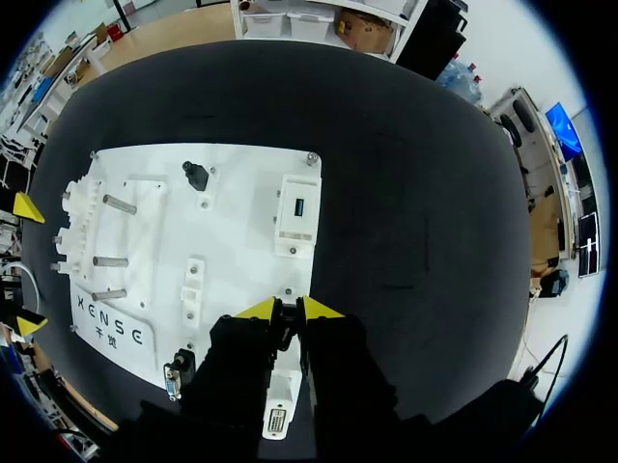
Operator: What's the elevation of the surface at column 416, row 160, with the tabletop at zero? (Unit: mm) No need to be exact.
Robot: 0 millimetres
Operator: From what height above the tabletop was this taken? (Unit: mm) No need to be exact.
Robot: 165 millimetres
